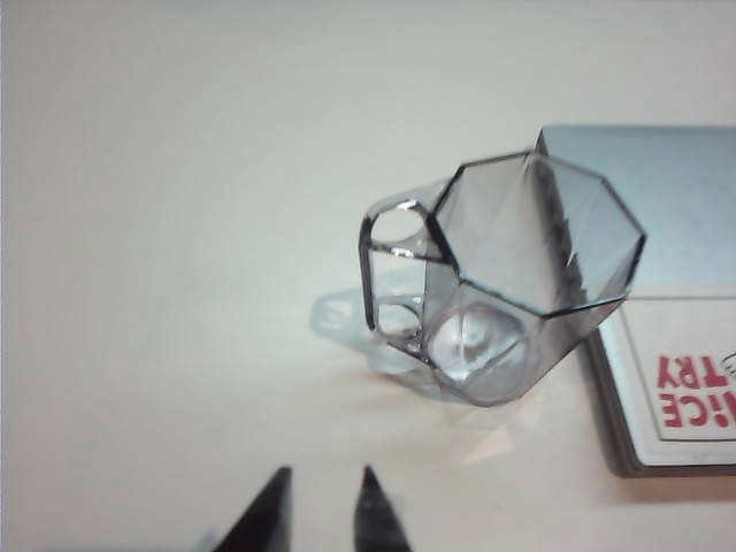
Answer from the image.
Query: How much left-right adjustment before the fingers are lined up with the laptop seen at 679,196, in m? A rough figure will do.
Result: right 0.19
Query: What is the forward (approach-axis) distance from the jaw tips to the laptop seen at 679,196, in m? A rough figure will do.
Result: 0.25
